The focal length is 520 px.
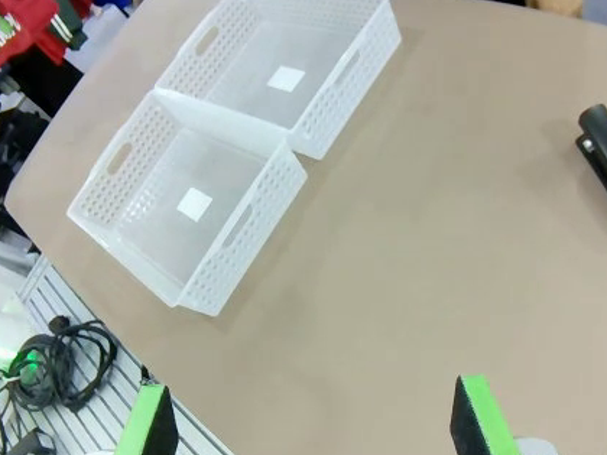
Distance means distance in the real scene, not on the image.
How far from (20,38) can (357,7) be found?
517mm

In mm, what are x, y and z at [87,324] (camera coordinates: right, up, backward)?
(-378, -167, -855)

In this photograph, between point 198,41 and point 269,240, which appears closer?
point 269,240

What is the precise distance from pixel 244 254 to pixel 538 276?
301 millimetres

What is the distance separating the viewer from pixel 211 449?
64.9 cm

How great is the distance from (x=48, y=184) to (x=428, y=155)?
0.711 meters

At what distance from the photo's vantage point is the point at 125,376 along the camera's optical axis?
2.586ft

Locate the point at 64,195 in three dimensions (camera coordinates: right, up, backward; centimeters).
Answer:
(-41.8, 5.8, -85.4)

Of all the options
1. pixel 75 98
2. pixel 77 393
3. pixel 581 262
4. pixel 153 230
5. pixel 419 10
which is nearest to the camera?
pixel 581 262

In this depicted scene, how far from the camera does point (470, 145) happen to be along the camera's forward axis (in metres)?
0.515

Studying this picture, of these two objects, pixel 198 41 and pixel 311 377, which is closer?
pixel 311 377

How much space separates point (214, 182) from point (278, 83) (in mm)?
162

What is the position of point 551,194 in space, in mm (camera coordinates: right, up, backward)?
(230, 32, -451)

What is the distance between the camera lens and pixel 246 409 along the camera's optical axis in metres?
0.504

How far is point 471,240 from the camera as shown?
1.544 feet

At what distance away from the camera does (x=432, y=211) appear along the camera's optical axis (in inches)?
19.81

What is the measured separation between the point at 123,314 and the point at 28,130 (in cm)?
329.7

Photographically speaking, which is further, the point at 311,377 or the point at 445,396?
the point at 311,377

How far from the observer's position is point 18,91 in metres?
1.898

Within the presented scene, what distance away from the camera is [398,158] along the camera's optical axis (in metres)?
0.551

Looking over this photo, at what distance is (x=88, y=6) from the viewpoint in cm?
183.4

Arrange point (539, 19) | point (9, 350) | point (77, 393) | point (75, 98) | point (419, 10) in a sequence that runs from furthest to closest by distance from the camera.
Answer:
point (75, 98) > point (9, 350) > point (77, 393) > point (419, 10) > point (539, 19)

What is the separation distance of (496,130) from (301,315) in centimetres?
27.5
